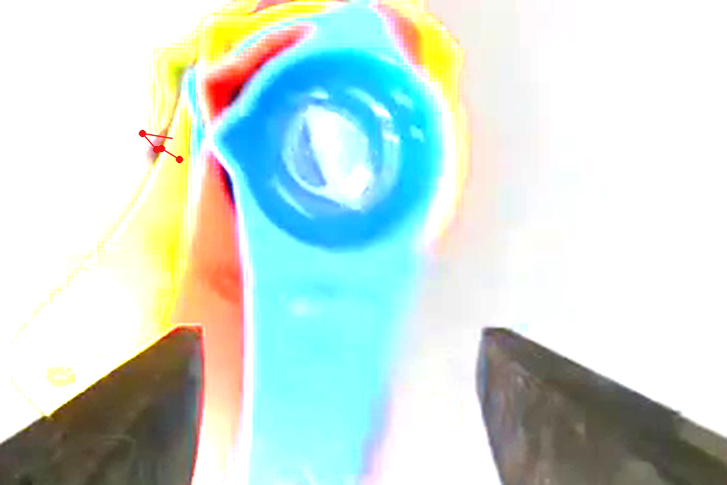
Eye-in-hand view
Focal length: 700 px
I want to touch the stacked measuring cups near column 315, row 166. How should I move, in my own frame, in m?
0.001 m to the left, 0.011 m up, 0.077 m forward
